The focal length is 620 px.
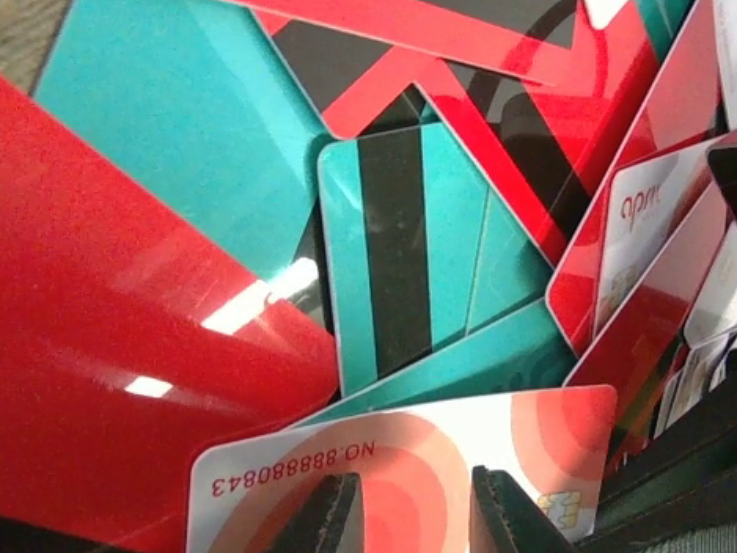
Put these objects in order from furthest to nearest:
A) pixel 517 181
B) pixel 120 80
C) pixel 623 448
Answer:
pixel 623 448 > pixel 517 181 > pixel 120 80

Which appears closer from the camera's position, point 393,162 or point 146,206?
point 146,206

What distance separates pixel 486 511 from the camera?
0.076 m

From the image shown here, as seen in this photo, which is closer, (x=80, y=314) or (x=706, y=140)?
(x=80, y=314)

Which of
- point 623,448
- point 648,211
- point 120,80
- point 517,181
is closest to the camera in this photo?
point 120,80

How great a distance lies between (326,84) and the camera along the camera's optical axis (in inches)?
3.13

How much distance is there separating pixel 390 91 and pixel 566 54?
4.3 cm

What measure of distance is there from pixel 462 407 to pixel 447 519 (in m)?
0.022

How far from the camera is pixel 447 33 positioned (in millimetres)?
90

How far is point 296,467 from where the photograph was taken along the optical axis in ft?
0.295

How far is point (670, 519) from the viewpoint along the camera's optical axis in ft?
0.381

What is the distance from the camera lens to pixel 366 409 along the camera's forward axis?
0.317ft

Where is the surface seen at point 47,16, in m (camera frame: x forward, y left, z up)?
(0.060, 0.030, 0.024)

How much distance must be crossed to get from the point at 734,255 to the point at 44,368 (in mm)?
192

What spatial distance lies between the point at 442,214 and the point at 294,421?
3.9 centimetres

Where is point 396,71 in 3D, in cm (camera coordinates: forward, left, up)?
(8.6, -0.4, 2.9)

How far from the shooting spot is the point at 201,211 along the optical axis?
0.073m

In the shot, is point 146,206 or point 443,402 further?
point 443,402

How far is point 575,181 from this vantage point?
0.121 m

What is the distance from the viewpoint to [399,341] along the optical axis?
99 mm

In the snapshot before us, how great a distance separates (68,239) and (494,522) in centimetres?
5.7

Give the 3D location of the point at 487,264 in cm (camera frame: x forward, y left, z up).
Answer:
(10.9, -2.1, 0.2)

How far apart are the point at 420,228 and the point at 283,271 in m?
0.025
